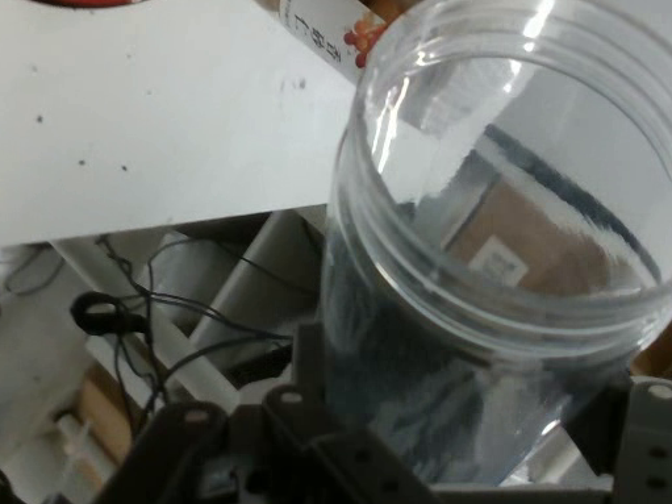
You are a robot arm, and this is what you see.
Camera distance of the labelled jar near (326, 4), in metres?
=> approx. 0.349 metres
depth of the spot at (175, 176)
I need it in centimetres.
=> approx. 45.8 centimetres
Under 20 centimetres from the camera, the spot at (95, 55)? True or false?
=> false
